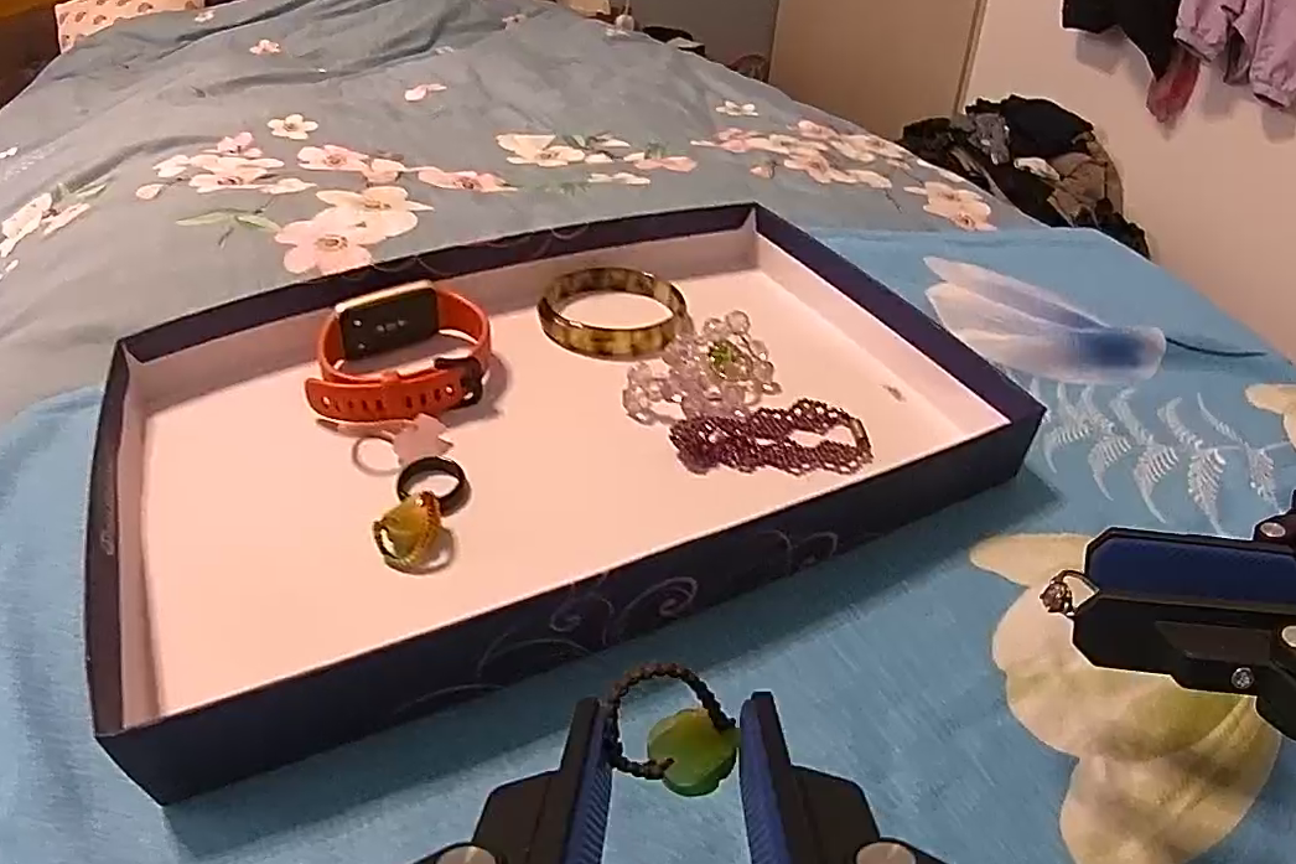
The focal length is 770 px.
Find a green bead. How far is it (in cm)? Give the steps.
Position in the image: (699, 758)
Edges: (670, 790), (709, 715)
Apparent span = √((709 − 670)² + (790 − 715)²) = 85 px
Physical span ≈ 1.4 cm
Distance = focal length × physical span ÷ apparent span = 770 × 1.4 ÷ 85 = 12.7 cm
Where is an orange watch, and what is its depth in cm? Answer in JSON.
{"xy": [403, 316], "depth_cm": 27.5}
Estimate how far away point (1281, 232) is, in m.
1.079
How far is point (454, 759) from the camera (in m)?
0.169
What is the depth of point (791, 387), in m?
0.290
